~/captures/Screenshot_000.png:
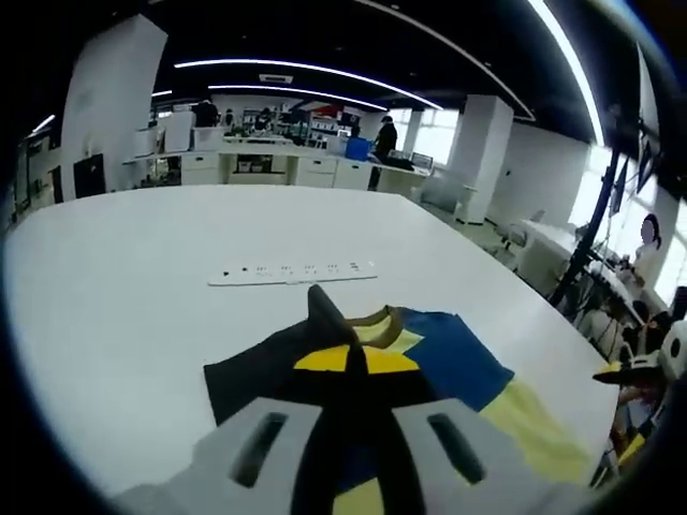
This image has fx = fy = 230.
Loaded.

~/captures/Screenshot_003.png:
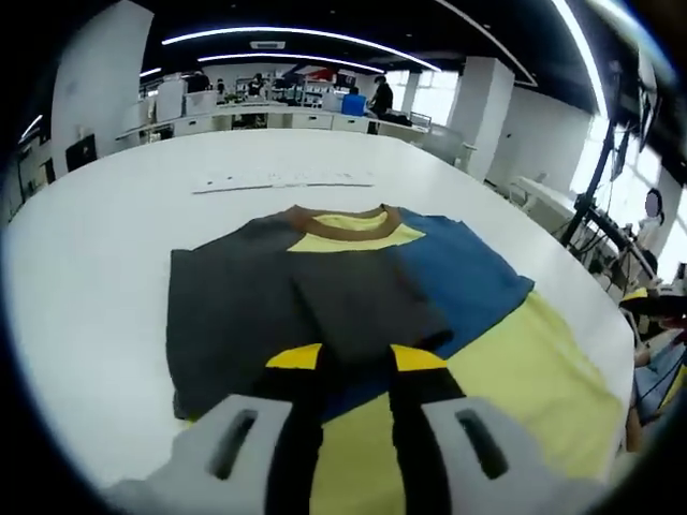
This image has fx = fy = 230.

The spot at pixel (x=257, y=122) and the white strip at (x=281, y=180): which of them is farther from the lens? The spot at pixel (x=257, y=122).
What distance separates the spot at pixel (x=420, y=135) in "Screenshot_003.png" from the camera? Approx. 8.1 ft.
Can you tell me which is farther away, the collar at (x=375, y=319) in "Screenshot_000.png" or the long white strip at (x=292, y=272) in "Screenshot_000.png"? The long white strip.
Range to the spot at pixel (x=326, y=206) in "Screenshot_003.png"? Approx. 0.9 ft.
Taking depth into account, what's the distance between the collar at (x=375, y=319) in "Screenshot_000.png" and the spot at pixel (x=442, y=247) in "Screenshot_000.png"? Approx. 1.2 ft.
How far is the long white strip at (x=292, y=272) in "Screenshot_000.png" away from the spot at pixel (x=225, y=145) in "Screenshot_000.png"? Approx. 7.7 ft.
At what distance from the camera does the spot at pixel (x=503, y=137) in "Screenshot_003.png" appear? Approx. 12.0 ft.
